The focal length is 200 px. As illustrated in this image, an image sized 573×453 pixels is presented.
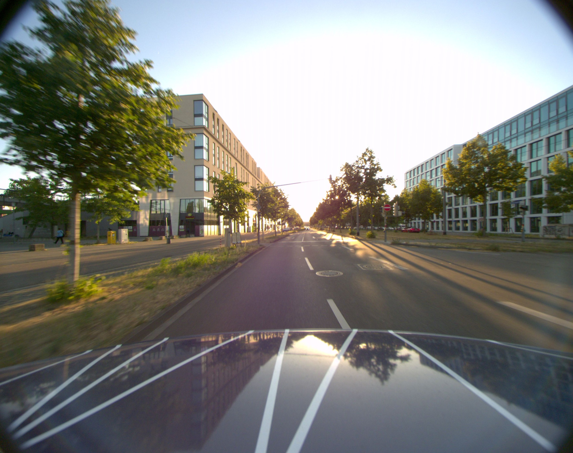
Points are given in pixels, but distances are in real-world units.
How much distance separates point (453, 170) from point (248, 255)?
23.3 meters

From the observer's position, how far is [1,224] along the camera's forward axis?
39.8m

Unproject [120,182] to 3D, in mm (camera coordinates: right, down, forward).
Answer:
(-3099, -850, 3725)

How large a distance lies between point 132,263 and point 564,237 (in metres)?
39.2

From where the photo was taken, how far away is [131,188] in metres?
3.89

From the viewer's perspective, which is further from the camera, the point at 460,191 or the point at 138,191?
the point at 460,191

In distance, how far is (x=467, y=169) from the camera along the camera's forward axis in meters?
20.0

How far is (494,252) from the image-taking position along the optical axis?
10081 mm

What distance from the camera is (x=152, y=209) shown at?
37.2 m

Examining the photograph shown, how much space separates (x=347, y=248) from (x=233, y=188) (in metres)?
8.73

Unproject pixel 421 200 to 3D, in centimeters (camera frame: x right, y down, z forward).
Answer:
(1931, -406, 2892)

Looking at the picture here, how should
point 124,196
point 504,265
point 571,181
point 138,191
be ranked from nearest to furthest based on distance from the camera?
point 138,191 < point 124,196 < point 504,265 < point 571,181

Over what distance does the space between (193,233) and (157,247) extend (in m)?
18.7

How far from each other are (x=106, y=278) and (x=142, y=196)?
576cm

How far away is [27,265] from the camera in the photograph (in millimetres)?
10086

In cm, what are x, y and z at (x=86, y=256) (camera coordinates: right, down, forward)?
(-1290, 177, 1291)

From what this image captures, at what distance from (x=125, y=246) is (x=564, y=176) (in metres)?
42.8

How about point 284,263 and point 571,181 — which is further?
point 571,181

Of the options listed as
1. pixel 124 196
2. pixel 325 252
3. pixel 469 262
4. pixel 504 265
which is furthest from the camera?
pixel 325 252

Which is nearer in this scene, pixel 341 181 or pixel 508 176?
pixel 508 176

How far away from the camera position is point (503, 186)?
19748mm

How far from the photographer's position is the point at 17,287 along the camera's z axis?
6.57 m

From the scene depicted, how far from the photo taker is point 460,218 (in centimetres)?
5439
